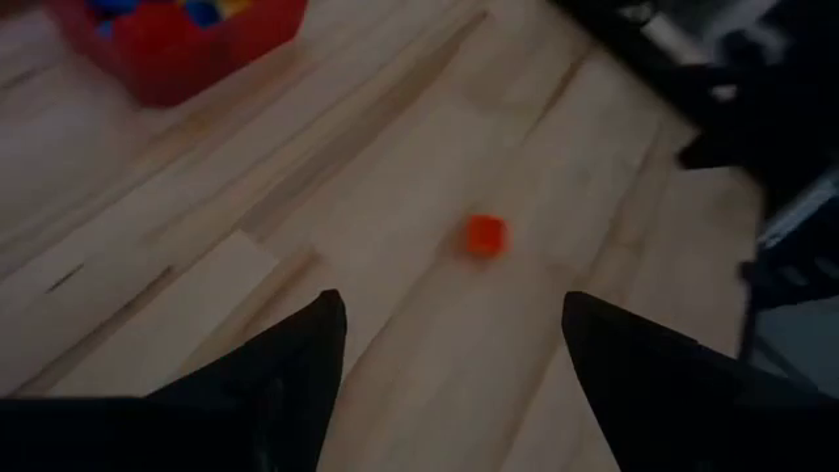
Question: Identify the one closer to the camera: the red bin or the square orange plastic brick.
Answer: The red bin

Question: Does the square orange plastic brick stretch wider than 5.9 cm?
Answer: Nope

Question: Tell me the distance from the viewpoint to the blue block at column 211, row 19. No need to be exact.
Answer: 33 cm

